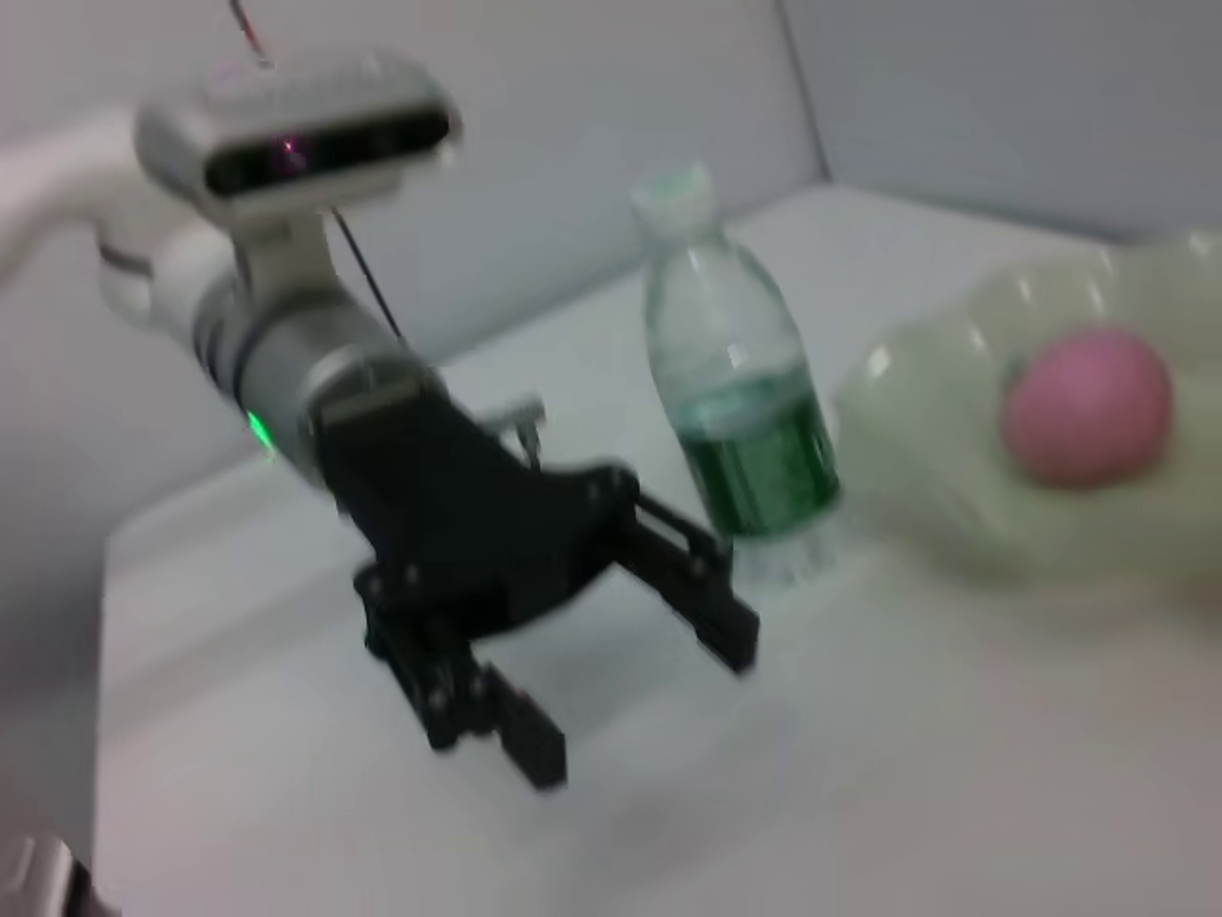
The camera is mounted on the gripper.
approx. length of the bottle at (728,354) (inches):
6.8
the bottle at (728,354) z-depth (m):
0.433
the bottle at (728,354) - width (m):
0.058
